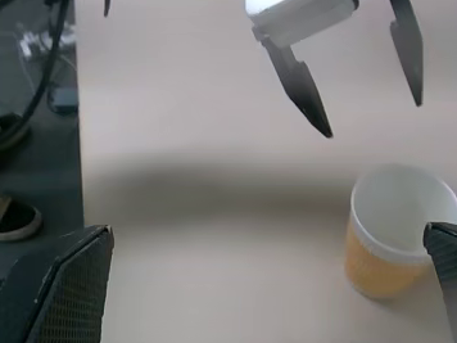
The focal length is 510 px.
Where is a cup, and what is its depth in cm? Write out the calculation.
Pixel: (396, 199)
Endpoints: (349, 280), (431, 175)
Size in the image = √((431 − 349)² + (280 − 175)²) = 133 px
Physical size ≈ 9.5 cm
Distance from the camera = focal length × physical size / size in the image = 510 × 9.5 / 133 = 36.4 cm
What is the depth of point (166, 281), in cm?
38.1
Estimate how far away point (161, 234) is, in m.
0.40
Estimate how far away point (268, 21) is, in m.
0.20
